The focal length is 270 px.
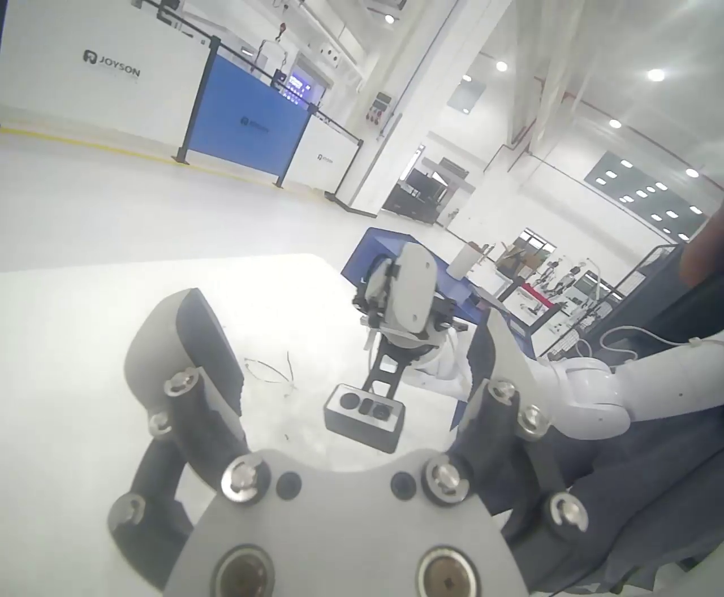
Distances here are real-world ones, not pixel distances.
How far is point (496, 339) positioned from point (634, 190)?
755.2 cm

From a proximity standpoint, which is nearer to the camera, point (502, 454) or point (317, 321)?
point (502, 454)

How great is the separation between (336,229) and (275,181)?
127.9 centimetres

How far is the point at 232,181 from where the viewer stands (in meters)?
3.100

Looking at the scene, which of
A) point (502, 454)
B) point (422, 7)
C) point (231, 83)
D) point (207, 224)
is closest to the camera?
point (502, 454)

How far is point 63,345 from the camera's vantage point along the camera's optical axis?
29.3 centimetres

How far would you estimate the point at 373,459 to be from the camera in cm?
39.7

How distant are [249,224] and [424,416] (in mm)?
2390

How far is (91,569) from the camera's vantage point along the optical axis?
0.178 m

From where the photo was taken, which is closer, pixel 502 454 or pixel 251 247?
pixel 502 454

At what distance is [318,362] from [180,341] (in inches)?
17.00

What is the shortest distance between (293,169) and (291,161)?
149mm

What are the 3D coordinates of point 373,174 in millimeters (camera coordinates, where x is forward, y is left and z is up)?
(4645, -364, 2132)

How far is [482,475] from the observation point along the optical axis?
0.063 meters

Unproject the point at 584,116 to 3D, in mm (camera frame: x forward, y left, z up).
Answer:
(5180, -4802, 3762)

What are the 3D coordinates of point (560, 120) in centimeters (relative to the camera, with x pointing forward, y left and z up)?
(545.8, -446.8, 381.4)

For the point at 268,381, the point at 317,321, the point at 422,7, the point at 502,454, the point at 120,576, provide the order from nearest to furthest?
the point at 502,454 → the point at 120,576 → the point at 268,381 → the point at 317,321 → the point at 422,7

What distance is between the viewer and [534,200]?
5.854 m

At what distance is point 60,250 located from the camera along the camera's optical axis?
1.182 m

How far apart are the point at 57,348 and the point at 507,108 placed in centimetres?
764.2

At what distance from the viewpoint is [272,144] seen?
3.417 m

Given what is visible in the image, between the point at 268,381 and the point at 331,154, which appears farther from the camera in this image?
the point at 331,154

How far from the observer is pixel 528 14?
3828 millimetres
